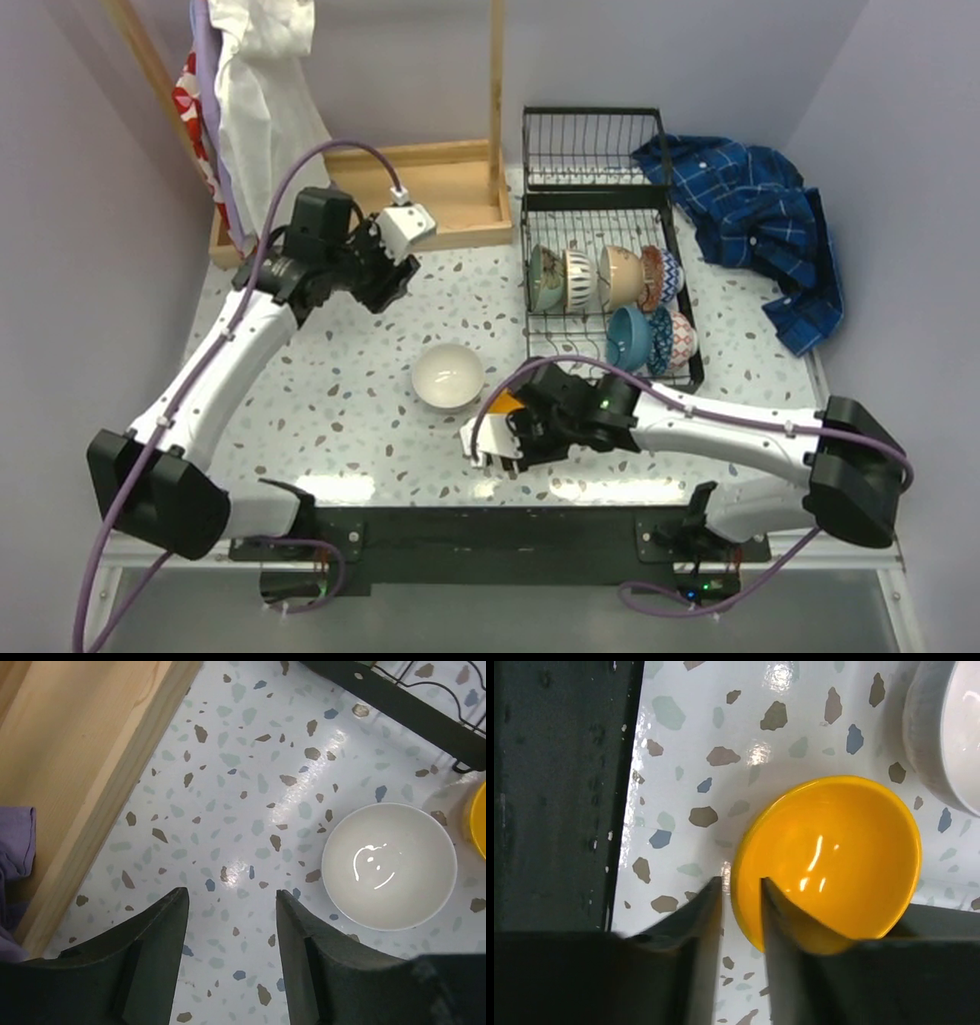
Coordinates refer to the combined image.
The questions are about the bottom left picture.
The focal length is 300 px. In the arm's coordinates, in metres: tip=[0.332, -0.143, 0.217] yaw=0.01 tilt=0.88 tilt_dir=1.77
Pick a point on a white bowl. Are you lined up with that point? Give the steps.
White bowl: pixel (389, 866)
Where the gripper would land if it went straight down: (276, 869)
Gap right in the picture ≈ 0.125 m
Gap up in the picture ≈ 0.005 m
Picture right, in the arm's axes = (cos(yaw), sin(yaw)) = (cos(0.01), sin(0.01)) = (1.000, 0.010)
Picture up, in the arm's axes = (-sin(yaw), cos(yaw)) = (-0.010, 1.000)
Move = gap right × picture right + gap up × picture up = 0.125 × (1.000, 0.010) + 0.005 × (-0.010, 1.000) = (0.125, 0.006) m
New position = tip + move = (0.332, -0.143) + (0.125, 0.006) = (0.457, -0.137) m
Distance to move = √(0.125² + 0.006²) = 0.125 m
Lined up (within 0.02 m)? 0.125 ≥ 0.02, so no
